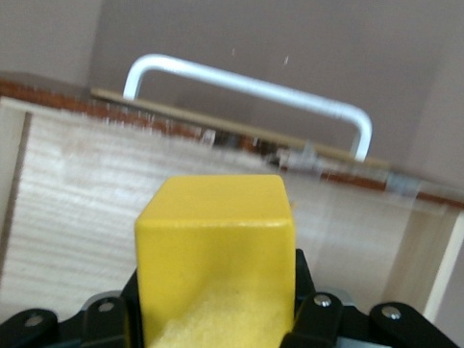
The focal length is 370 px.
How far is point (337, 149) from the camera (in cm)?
40.5
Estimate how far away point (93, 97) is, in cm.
22.7
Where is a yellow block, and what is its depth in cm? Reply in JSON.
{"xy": [214, 236], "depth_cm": 11.5}
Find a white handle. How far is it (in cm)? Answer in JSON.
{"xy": [315, 101], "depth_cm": 24.6}
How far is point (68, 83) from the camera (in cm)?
36.4
